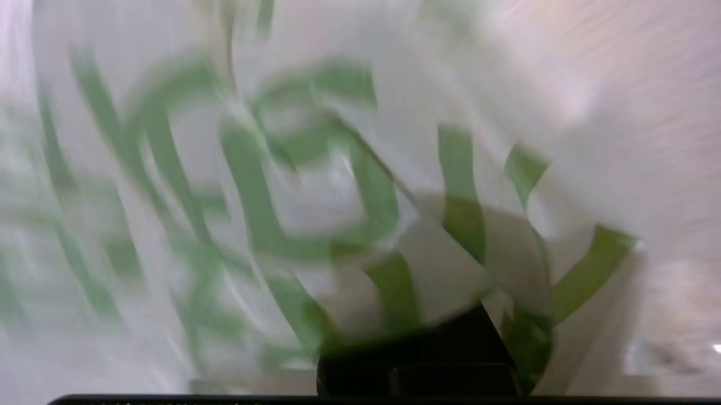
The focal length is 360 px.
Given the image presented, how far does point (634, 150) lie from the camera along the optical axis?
0.582 ft

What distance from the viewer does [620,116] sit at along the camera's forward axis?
0.574 feet

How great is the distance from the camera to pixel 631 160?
17.7 cm

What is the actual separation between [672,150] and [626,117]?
0.095ft

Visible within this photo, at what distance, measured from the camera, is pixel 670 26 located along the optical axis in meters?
0.168

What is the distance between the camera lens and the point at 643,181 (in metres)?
0.178

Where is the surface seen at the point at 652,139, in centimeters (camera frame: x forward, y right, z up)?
(17.7, 14.2, 3.0)

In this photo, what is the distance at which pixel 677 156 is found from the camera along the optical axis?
0.177 metres

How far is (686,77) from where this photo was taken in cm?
17.1

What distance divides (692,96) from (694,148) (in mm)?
25

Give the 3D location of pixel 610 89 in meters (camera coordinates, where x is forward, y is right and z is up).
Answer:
(0.174, 0.119, 0.054)

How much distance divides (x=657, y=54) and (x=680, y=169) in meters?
0.057

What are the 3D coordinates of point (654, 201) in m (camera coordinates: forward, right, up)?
(0.178, 0.144, 0.000)

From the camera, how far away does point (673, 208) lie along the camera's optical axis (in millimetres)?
178

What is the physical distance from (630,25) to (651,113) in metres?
0.043

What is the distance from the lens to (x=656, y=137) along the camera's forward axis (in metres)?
0.177
